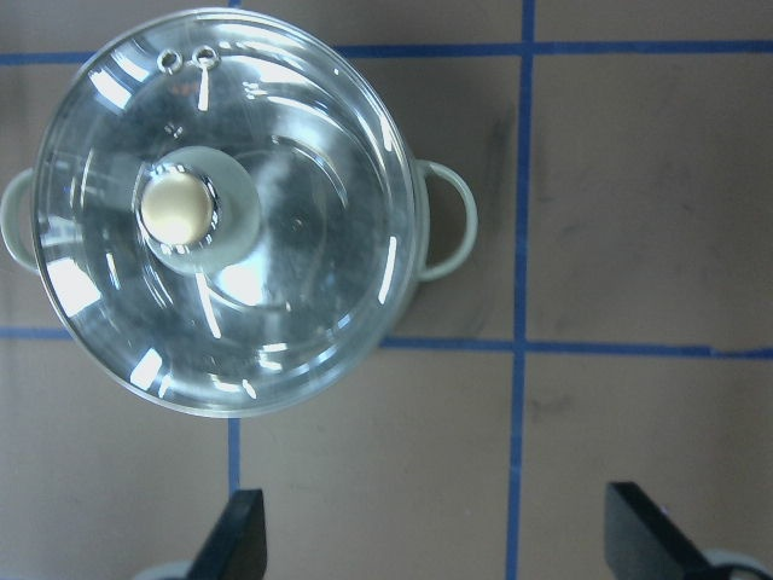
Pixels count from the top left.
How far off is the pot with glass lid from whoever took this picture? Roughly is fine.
26cm
